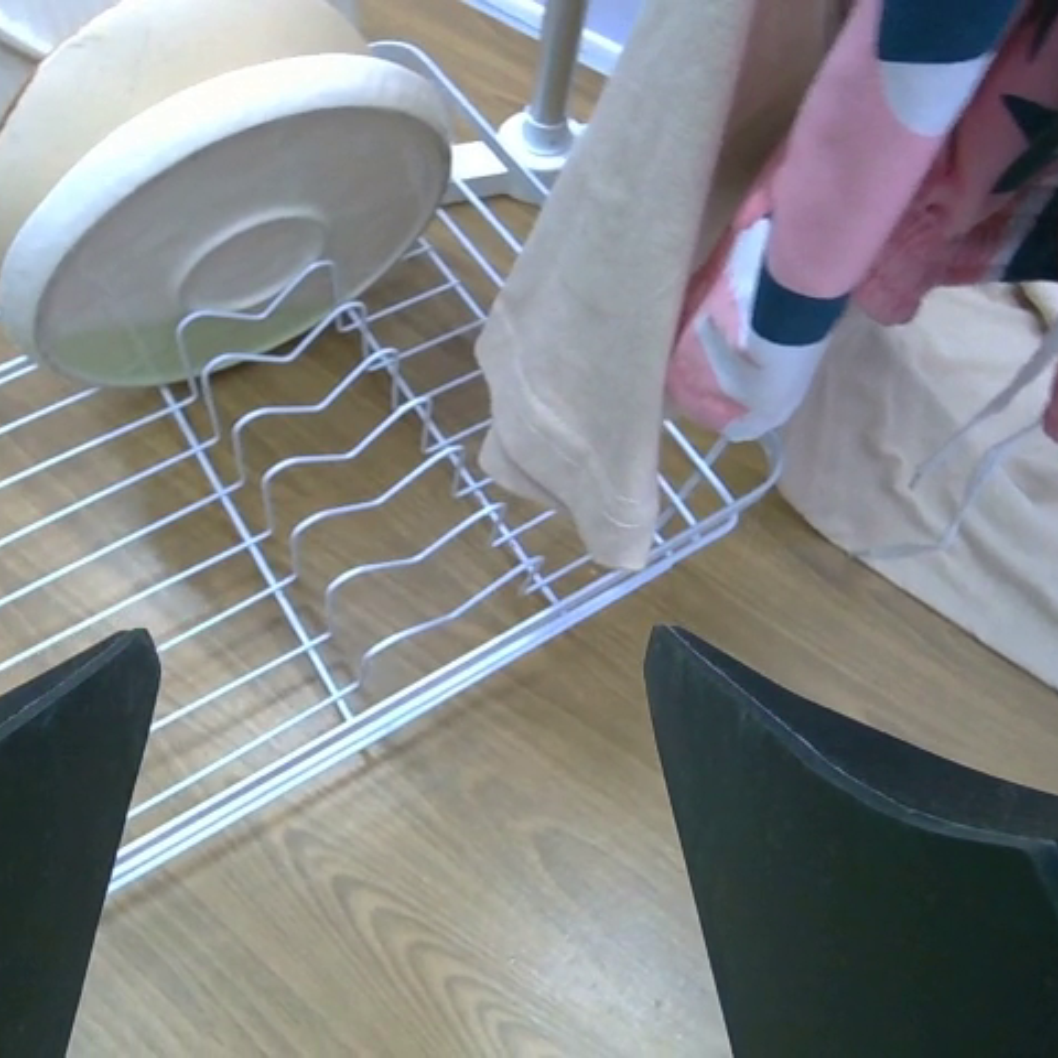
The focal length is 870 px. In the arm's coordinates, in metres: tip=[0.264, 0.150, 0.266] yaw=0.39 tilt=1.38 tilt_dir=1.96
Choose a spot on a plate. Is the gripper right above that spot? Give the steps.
Plate: at (281, 166)
Where the gripper would land: (409, 866)
Error right in the image ~ -0.048 m
Error up in the image ~ 0.224 m
Image right, in the arm's axes = (cos(yaw), sin(yaw)) = (cos(0.39), sin(0.39)) = (0.925, 0.380)
Image up, in the arm's axes = (-sin(yaw), cos(yaw)) = (-0.380, 0.925)
Move = error right * image right + error up * image up = -0.048 * (0.925, 0.380) + 0.224 * (-0.380, 0.925) = (-0.130, 0.189) m
New position = tip + move = (0.264, 0.150) + (-0.130, 0.189) = (0.134, 0.339) m
Distance to move = sqrt((-0.130)**2 + 0.189**2) = 0.229 m
Lined up (within 0.02 m)? 0.229 >= 0.02, so no
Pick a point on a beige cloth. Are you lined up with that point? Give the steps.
Beige cloth: at (713, 76)
Where the gripper would land: (409, 866)
Error right in the image ~ 0.058 m
Error up in the image ~ 0.096 m
Image right, in the arm's axes = (cos(yaw), sin(yaw)) = (cos(0.39), sin(0.39)) = (0.925, 0.380)
Image up, in the arm's axes = (-sin(yaw), cos(yaw)) = (-0.380, 0.925)
Move = error right * image right + error up * image up = 0.058 * (0.925, 0.380) + 0.096 * (-0.380, 0.925) = (0.017, 0.111) m
New position = tip + move = (0.264, 0.150) + (0.017, 0.111) = (0.281, 0.261) m
Distance to move = sqrt(0.017**2 + 0.111**2) = 0.112 m
Lined up (within 0.02 m)? 0.112 >= 0.02, so no
